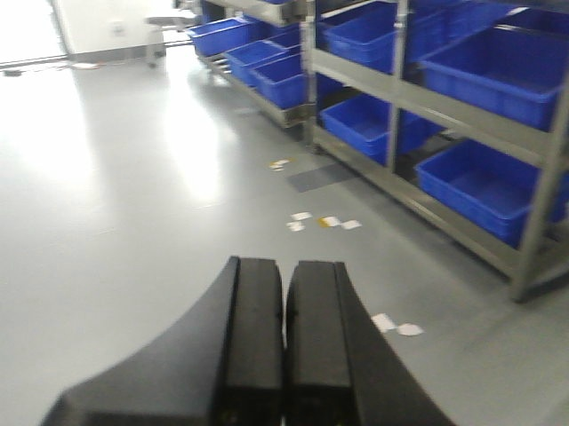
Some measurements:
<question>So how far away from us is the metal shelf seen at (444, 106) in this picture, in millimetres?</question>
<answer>approx. 1455 millimetres</answer>
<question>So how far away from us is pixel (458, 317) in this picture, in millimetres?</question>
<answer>approx. 1374 millimetres</answer>
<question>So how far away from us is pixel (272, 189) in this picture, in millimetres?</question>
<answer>approx. 2067 millimetres</answer>
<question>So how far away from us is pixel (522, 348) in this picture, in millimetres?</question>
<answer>approx. 1272 millimetres</answer>
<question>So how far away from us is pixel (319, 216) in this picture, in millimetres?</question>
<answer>approx. 1856 millimetres</answer>
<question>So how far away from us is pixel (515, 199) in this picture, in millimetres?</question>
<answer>approx. 1588 millimetres</answer>
